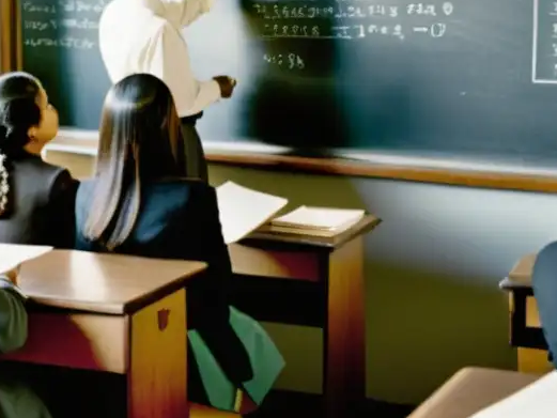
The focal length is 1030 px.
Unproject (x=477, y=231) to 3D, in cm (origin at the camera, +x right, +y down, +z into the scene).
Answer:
(64, 7, 331)

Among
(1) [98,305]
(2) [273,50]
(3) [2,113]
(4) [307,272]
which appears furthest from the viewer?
(2) [273,50]

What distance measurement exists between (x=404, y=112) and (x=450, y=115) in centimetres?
16

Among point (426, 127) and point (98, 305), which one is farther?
point (426, 127)

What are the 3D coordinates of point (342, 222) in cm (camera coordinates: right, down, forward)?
(19, 4, 305)

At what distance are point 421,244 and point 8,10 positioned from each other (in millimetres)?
1925

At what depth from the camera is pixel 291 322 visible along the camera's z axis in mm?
3342

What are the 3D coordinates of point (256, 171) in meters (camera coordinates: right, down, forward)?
(-0.08, -0.13, 3.69)

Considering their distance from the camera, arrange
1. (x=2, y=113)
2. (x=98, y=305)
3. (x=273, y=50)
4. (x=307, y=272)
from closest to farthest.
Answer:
(x=98, y=305) < (x=2, y=113) < (x=307, y=272) < (x=273, y=50)

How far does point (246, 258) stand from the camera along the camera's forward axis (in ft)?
10.1

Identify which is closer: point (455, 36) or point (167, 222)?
point (167, 222)

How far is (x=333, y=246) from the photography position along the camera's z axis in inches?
115

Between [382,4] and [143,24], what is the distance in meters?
0.78

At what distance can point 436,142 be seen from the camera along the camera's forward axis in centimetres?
331

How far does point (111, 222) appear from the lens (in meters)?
2.54

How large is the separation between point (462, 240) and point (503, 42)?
0.66 metres

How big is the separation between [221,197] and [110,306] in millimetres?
1008

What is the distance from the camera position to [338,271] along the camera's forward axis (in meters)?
3.04

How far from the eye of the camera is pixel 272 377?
2.70 m

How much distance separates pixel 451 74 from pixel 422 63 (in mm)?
105

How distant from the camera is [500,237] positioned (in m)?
3.27

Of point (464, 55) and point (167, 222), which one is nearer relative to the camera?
point (167, 222)

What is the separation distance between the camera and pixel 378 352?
141 inches
